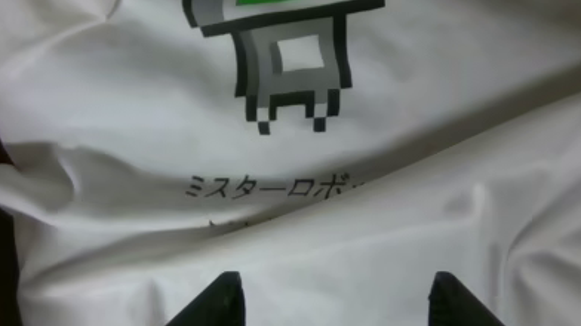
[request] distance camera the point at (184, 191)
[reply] 26.2 cm.
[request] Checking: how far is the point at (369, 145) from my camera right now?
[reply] 21.0 cm.
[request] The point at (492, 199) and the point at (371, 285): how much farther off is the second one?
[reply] 3.1 cm.
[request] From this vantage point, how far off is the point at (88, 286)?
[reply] 30.9 cm.
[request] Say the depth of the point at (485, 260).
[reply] 19.3 cm.
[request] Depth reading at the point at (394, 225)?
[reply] 20.8 cm.
